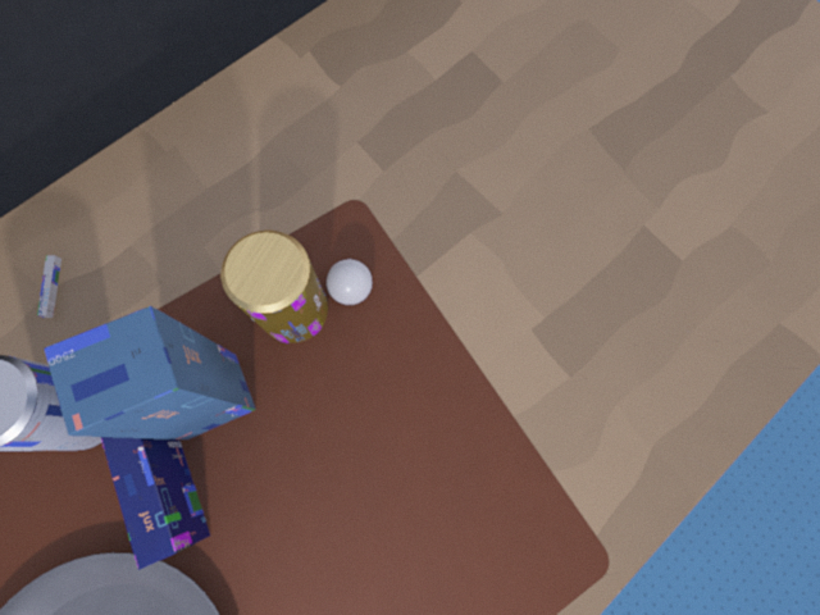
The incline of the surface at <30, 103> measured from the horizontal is 90 degrees.
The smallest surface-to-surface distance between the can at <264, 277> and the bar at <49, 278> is 19.7 centimetres.
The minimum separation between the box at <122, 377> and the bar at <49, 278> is 13.3 centimetres.
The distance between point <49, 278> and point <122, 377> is 26.6 centimetres.
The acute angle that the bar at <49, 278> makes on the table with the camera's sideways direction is 87 degrees.
